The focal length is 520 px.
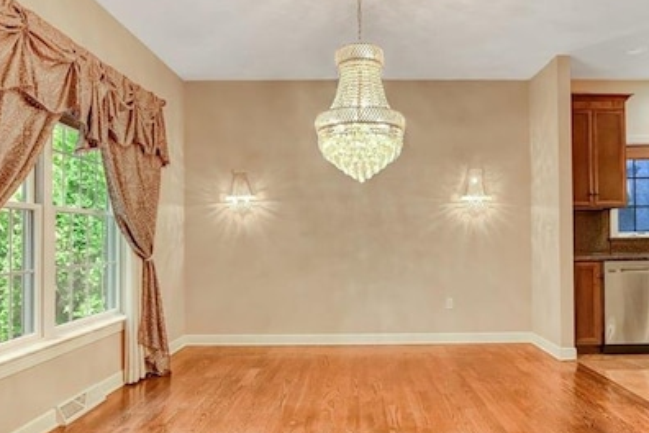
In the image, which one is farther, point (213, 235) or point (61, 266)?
point (213, 235)

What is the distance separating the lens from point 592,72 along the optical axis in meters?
5.39

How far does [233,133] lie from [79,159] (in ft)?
6.86

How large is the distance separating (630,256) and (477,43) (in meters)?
2.63

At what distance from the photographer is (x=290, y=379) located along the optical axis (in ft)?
14.2

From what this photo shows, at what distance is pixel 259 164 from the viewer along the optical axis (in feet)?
19.1

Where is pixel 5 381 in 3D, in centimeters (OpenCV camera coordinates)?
(-172, 90, 293)

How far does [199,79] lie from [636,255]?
5000 millimetres

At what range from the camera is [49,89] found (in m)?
3.05

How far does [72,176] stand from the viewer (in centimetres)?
389

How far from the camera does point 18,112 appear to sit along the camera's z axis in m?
2.80

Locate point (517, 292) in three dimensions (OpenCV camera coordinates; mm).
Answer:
(2139, 845, 5586)

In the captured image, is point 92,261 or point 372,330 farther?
point 372,330

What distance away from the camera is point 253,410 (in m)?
3.55

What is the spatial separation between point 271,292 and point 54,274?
257 cm

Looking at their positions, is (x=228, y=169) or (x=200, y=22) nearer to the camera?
(x=200, y=22)

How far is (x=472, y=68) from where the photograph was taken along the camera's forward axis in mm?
5295

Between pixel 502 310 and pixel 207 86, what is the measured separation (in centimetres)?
411

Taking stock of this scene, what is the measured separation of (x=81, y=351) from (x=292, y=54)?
10.2 feet

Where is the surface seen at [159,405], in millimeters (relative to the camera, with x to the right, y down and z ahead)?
(-1152, 1339, 3719)

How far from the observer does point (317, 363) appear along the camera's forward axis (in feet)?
16.0

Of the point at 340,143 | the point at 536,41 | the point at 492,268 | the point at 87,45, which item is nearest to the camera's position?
the point at 340,143

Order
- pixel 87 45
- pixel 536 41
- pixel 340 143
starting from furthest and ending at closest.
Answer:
pixel 536 41
pixel 87 45
pixel 340 143
